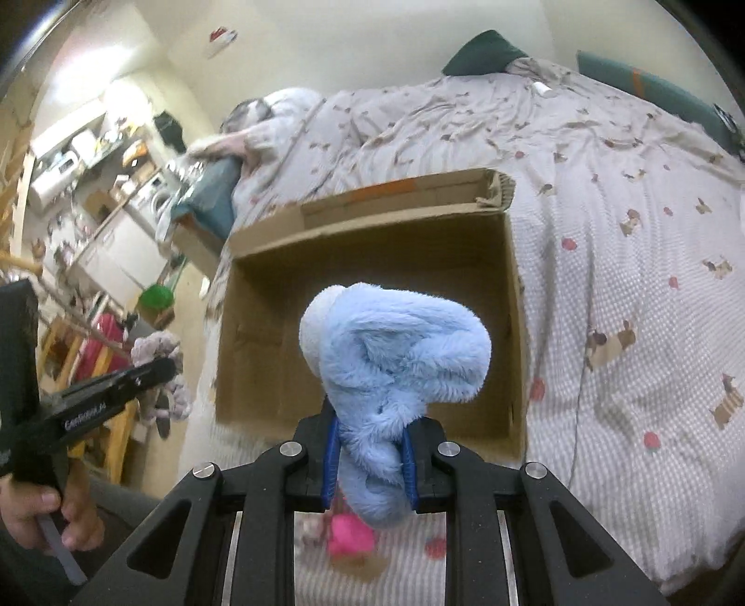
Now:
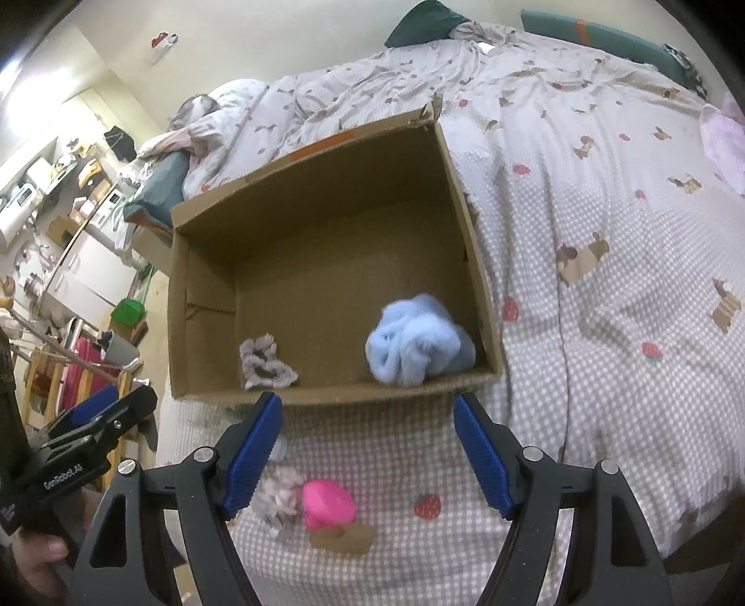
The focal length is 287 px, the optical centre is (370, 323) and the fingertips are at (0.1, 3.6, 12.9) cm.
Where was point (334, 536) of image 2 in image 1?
[351, 563]
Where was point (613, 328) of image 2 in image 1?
[623, 417]
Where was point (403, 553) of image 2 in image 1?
[409, 583]
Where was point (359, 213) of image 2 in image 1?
[414, 271]
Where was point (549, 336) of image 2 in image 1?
[566, 416]
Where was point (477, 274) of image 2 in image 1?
[517, 357]
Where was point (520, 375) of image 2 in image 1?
[535, 451]
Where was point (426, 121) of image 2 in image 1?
[496, 206]
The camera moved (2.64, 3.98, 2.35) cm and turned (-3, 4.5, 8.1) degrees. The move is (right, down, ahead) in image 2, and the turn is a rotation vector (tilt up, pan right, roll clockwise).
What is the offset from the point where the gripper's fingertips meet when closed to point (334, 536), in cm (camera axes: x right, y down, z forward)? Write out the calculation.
In image 1: (351, 563)
Lens distortion: too large to triangulate
Estimated depth ≈ 17.1 cm
Right of the camera ≈ -2.7 cm
Down from the camera ≈ 16.0 cm
Offset = (right, down, depth) - fingertips = (-2.7, 16.0, 17.1) - (0.1, 3.6, 12.9) = (-2.8, 12.4, 4.2) cm
Between the fingers? no
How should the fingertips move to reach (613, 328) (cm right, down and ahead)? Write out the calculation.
In image 1: (623, 417)
Lens distortion: too large to triangulate
Estimated depth ≈ 17.6 cm
Right of the camera ≈ 20.3 cm
Down from the camera ≈ 0.5 cm
Offset = (right, down, depth) - fingertips = (20.3, 0.5, 17.6) - (0.1, 3.6, 12.9) = (20.2, -3.1, 4.7) cm
Between the fingers? no
